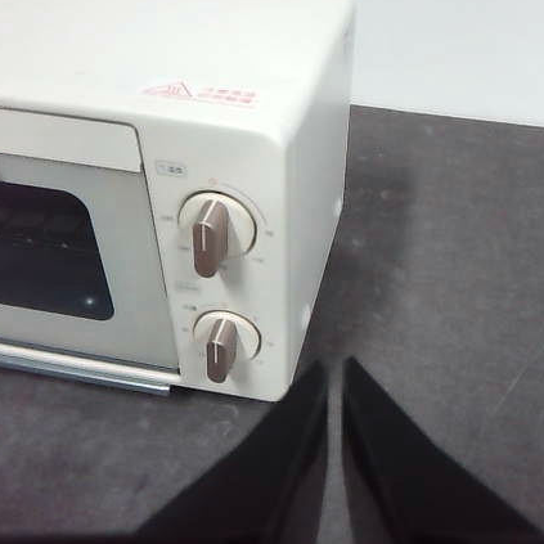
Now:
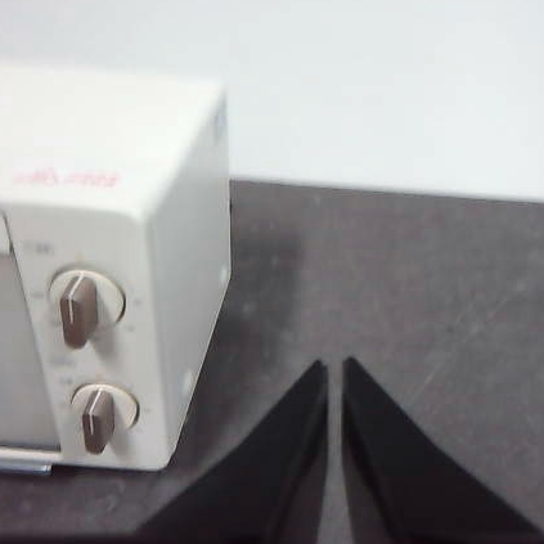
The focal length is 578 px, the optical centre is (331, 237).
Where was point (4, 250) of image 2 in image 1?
[135, 167]
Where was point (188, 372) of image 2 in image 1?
[306, 306]
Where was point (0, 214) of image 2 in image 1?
[132, 129]
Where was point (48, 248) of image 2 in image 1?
[181, 169]
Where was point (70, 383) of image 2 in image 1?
[194, 309]
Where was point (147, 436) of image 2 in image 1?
[267, 368]
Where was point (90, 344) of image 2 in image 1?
[219, 272]
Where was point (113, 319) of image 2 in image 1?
[243, 248]
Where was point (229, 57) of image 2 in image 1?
out of view
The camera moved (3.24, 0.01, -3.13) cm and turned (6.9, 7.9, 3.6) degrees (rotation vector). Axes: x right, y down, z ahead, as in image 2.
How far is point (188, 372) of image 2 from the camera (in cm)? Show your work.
In image 1: (306, 306)
Lens distortion: small
Without the rotation = (306, 306) rotated by (-6.9, -7.9, -3.6) degrees = (230, 384)
Disparity in x = 230 - 188 = 42 px
Pixels from centre = 230 - 331 = -101 px
Depth = (focal length × move right - pixels from centre × move ahead) / disparity = (578 × 3.24 - (-101) × (-3.13)) / 42 = (1872.72 - 316.13) / 42 = 1556.59 / 42 = 37.1 cm
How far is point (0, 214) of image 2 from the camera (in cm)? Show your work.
In image 1: (132, 129)
Lens distortion: small
Without the rotation = (132, 129) rotated by (-6.9, -7.9, -3.6) degrees = (37, 211)
Disparity in x = 37 - 0 = 37 px
Pixels from centre = 37 - 331 = -294 px
Depth = (focal length × move right - pixels from centre × move ahead) / disparity = (578 × 3.24 - (-294) × (-3.13)) / 37 = (1872.72 - 920.22) / 37 = 952.5 / 37 = 25.7 cm
